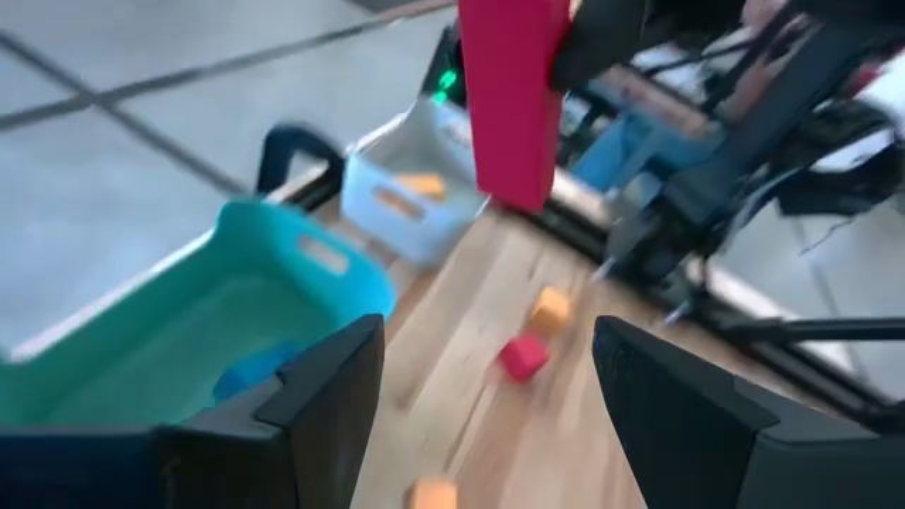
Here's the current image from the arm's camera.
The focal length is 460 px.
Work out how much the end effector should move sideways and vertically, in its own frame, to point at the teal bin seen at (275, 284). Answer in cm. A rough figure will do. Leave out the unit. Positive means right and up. [-16, -9]
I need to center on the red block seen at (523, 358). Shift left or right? right
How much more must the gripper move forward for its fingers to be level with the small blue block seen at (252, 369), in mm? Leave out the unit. 160
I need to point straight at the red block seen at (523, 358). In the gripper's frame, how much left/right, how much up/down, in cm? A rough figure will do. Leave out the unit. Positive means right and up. [5, -16]
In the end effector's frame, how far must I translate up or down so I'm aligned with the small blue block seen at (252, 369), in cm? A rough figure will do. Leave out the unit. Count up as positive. -12
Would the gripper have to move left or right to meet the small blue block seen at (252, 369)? left
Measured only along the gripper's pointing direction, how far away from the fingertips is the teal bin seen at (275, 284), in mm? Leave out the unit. 248
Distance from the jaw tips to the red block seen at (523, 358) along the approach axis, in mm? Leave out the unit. 251
